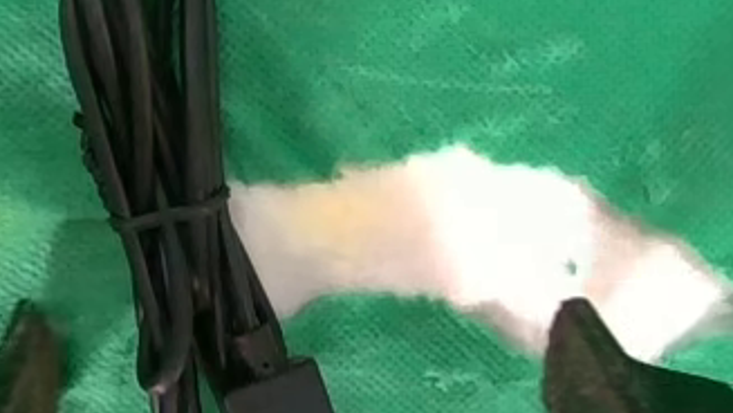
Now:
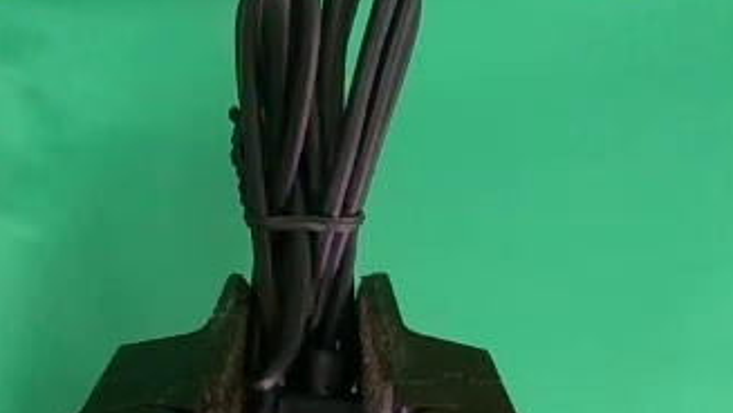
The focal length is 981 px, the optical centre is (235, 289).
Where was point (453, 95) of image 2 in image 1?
out of view
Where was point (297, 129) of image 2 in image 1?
moved
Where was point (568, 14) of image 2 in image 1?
out of view
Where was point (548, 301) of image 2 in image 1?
out of view
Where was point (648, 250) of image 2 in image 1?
out of view
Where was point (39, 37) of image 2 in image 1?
out of view
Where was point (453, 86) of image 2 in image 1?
out of view
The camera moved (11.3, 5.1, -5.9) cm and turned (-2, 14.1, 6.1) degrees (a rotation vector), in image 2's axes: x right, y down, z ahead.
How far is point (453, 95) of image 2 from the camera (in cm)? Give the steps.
Same point in image 1: out of view, so can't triangulate
Depth ≈ 28.9 cm
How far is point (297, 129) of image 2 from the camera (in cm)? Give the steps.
Same point in image 1: it moved, so can't triangulate
Depth ≈ 13.1 cm
